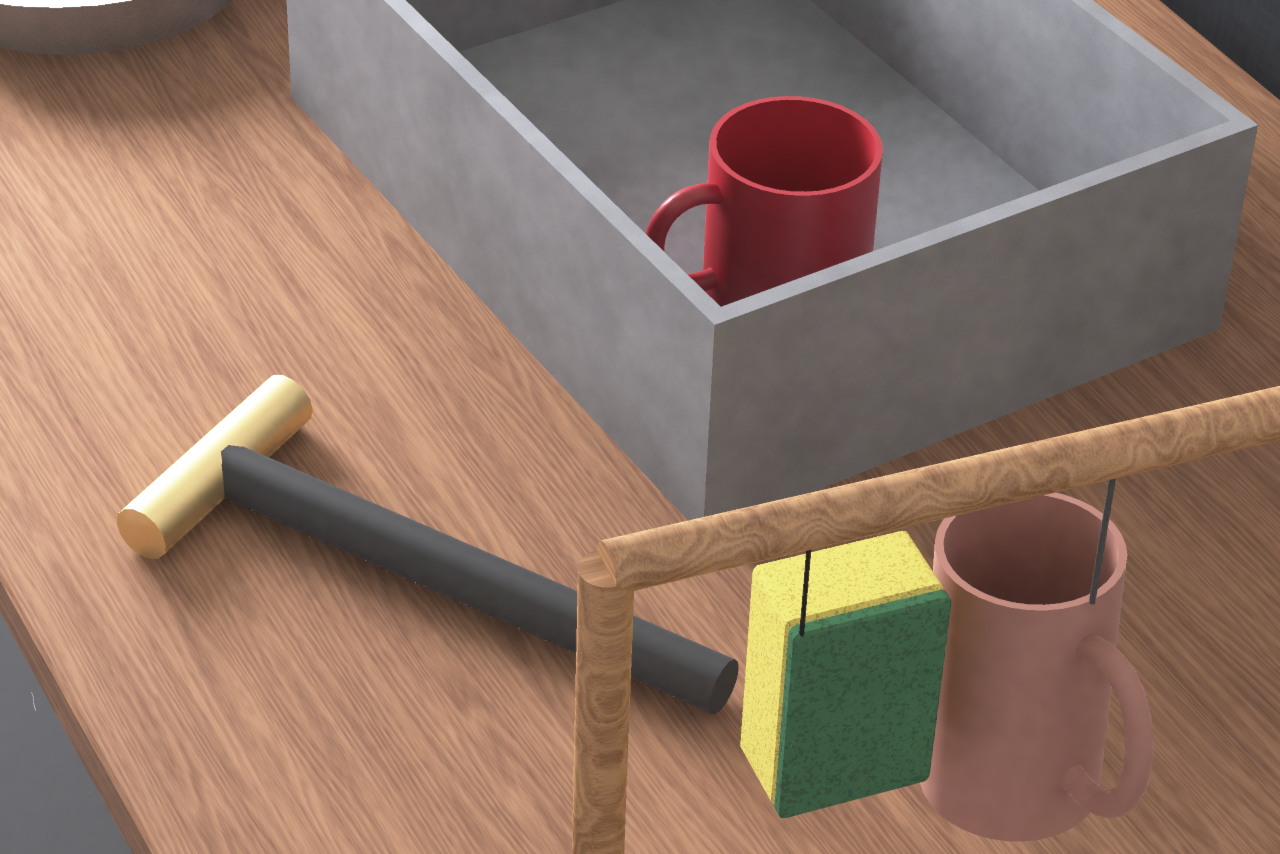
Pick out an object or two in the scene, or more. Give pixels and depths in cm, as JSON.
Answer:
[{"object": "sponge", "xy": [844, 673], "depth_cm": 106.2}, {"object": "mug", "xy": [1033, 673], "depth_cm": 110.0}]

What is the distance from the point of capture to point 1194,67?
170.9cm

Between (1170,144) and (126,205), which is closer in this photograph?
(1170,144)

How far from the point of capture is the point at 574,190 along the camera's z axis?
1403 mm

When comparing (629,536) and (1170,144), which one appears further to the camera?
(1170,144)

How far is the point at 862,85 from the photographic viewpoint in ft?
5.52

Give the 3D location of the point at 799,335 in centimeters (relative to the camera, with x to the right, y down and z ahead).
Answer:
(6.9, -4.0, 136.3)

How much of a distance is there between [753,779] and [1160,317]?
350mm

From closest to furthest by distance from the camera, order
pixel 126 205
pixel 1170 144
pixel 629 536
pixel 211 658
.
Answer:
1. pixel 629 536
2. pixel 211 658
3. pixel 1170 144
4. pixel 126 205

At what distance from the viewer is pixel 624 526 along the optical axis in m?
1.41

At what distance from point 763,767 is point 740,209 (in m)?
0.43

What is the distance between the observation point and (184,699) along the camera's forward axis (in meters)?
1.32

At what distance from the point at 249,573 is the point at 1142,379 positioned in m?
0.44

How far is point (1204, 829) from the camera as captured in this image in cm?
127.8

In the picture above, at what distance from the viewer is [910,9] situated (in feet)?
5.45

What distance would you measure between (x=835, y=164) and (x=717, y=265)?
80mm

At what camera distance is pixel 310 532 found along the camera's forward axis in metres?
1.39

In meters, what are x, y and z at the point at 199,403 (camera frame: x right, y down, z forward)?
(-0.205, -0.011, 1.467)
